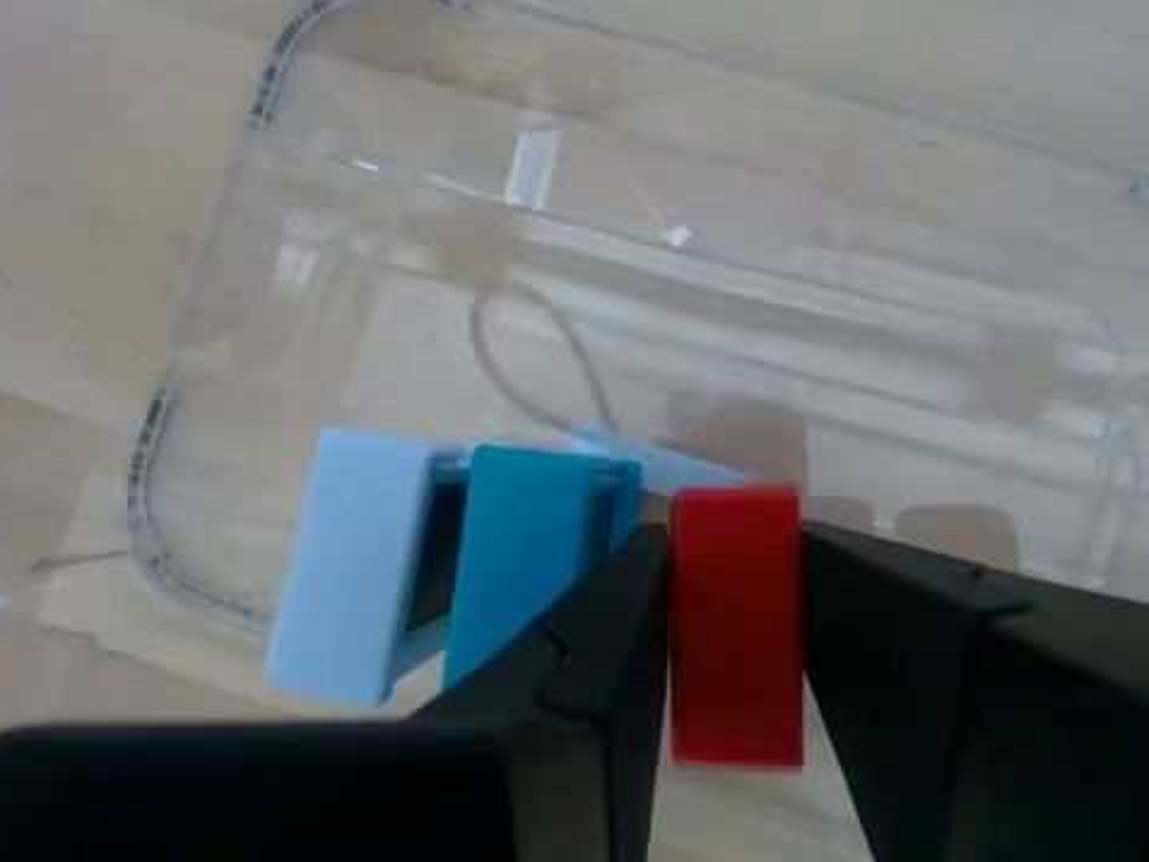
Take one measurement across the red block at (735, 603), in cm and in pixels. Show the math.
Actual size ~ 3.2 cm
Endpoints: (734, 487), (738, 766)
Size in pixels = sqrt((738 - 734)**2 + (766 - 487)**2) = 279 px
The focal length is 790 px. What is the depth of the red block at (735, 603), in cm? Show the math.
Depth = focal length * actual size / size in pixels = 790 * 3.2 / 279 = 9.1 cm
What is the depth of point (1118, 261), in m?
0.158
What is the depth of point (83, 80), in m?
0.179
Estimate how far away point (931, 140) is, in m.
0.162
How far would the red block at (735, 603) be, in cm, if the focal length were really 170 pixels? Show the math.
Depth = focal length * actual size / size in pixels = 170 * 3.2 / 279 = 1.9 cm
